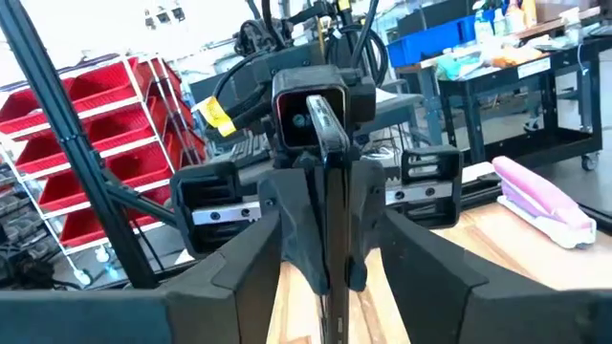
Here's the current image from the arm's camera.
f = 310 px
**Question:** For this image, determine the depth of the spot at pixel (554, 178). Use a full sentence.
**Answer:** Looking through the camera, the spot at pixel (554, 178) is about 219.3 cm away.

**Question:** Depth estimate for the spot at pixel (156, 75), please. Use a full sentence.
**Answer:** Looking through the camera, the spot at pixel (156, 75) is about 294.2 cm away.

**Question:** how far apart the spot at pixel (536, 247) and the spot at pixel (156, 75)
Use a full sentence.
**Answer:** Measured point to point, the spot at pixel (536, 247) and the spot at pixel (156, 75) are 319.8 cm apart.

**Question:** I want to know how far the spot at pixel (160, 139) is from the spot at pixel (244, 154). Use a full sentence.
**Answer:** The Euclidean distance from the spot at pixel (160, 139) to the spot at pixel (244, 154) measures 186.5 cm.

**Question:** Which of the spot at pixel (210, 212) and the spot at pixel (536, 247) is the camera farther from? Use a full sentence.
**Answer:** Checking the spot at pixel (210, 212) against the spot at pixel (536, 247), the farther from the camera turns out to be the spot at pixel (536, 247).

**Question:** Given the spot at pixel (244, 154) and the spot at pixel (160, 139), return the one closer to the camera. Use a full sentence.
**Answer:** The nearer to the camera, of the spot at pixel (244, 154) and the spot at pixel (160, 139), is the spot at pixel (244, 154).

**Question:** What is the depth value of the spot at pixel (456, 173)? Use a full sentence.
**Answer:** In camera coordinates, the spot at pixel (456, 173) has a depth of 19.9 cm.

